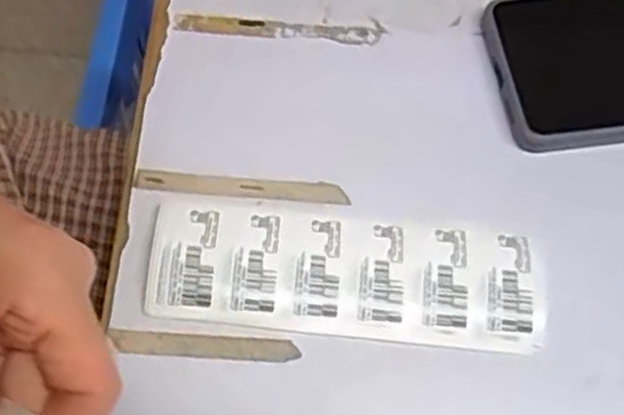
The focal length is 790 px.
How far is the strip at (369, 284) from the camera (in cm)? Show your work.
Edge pixels: (149, 258), (543, 297)
Actual size ≈ 16.1 cm
Size in pixels = √((543 − 149)² + (297 − 258)²) = 396 px
Depth = focal length × actual size ÷ size in pixels = 790 × 16.1 ÷ 396 = 32.1 cm
